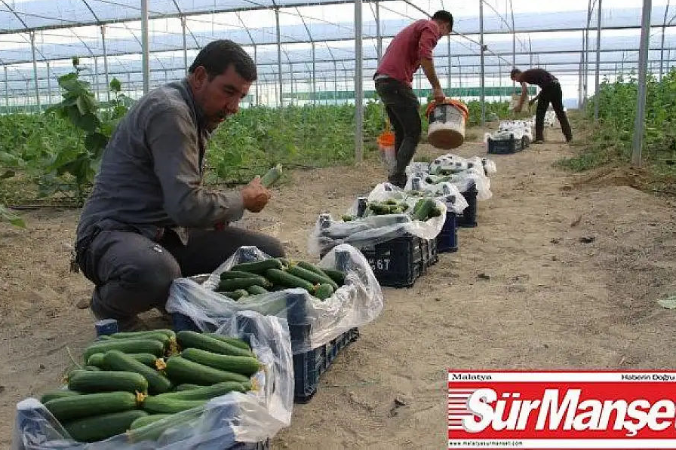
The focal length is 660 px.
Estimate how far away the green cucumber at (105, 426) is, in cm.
233.8
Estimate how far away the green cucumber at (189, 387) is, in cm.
261.3
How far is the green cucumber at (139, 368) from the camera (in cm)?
262.3
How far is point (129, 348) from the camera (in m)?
2.863
